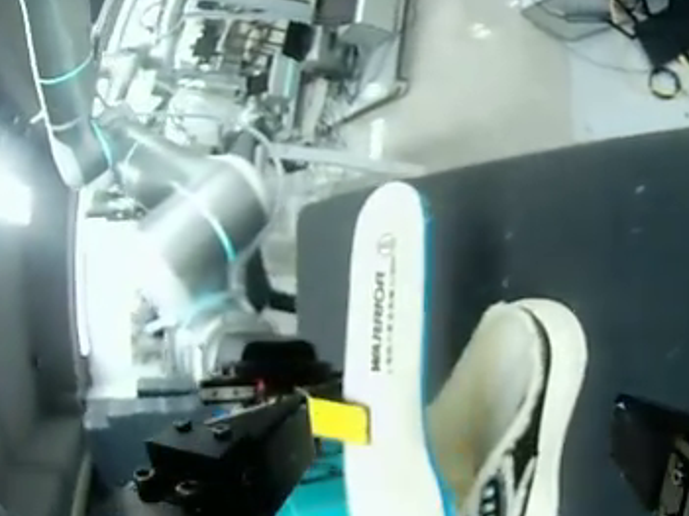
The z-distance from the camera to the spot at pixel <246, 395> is 26.3 centimeters.
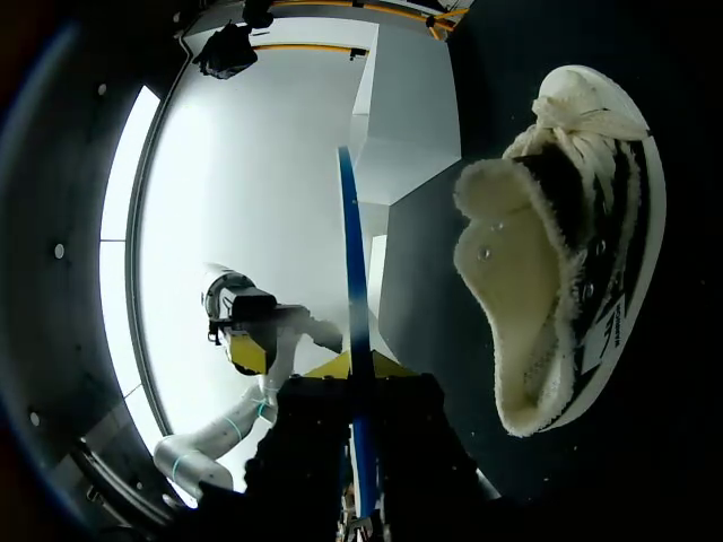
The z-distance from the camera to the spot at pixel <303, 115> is 128.9 centimeters.
